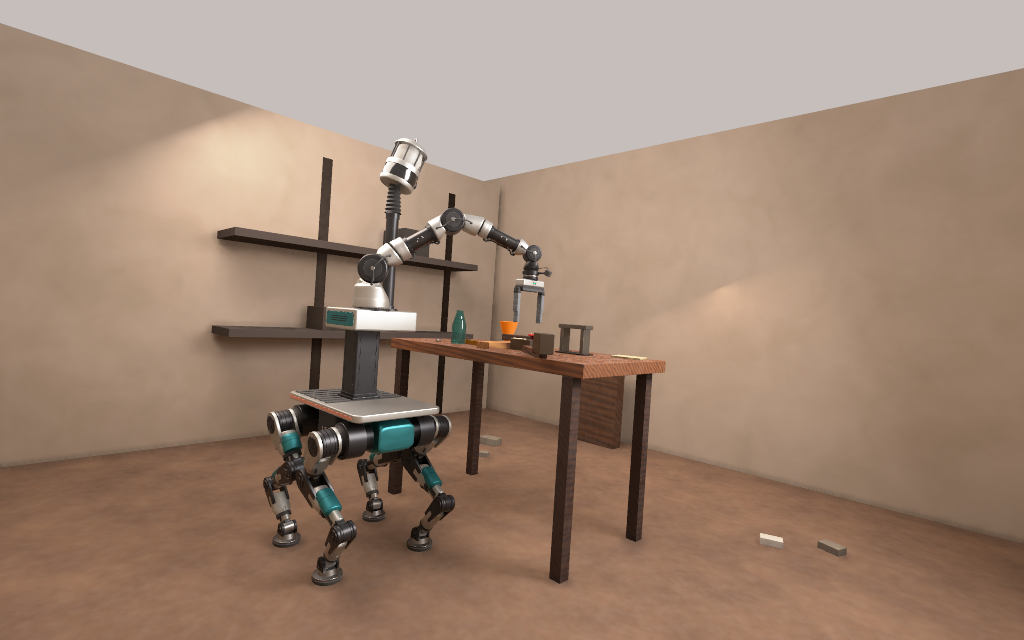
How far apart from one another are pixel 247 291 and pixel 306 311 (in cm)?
41.8

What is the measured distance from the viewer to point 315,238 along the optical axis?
3.61m

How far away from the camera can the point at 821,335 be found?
2.98 meters

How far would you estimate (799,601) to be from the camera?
1.73 m

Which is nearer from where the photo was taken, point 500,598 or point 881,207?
point 500,598

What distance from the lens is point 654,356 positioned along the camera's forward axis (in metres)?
3.73

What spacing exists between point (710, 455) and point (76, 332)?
3.89 meters

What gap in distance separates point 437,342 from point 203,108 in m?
2.19

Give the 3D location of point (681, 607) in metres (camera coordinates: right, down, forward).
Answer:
(0.563, 0.955, 1.650)

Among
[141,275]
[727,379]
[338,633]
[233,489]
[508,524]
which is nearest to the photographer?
[338,633]

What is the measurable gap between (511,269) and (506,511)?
110.51 inches

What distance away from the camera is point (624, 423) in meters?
3.88

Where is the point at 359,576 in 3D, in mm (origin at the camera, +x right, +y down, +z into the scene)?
(-526, 885, 1713)

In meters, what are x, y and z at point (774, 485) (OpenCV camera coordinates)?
(1.603, 1.011, 3.033)

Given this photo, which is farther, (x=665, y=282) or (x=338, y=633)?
(x=665, y=282)

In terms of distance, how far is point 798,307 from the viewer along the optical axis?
306.9 cm

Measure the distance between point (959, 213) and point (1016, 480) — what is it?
134.1 cm

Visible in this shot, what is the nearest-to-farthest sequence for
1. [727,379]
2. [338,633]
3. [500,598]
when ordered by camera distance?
1. [338,633]
2. [500,598]
3. [727,379]

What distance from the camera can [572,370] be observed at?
1.74 m

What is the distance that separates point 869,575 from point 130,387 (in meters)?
3.78

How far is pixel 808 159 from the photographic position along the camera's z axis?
3.06 meters

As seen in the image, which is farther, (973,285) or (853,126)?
(853,126)

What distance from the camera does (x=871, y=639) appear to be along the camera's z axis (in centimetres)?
154.1
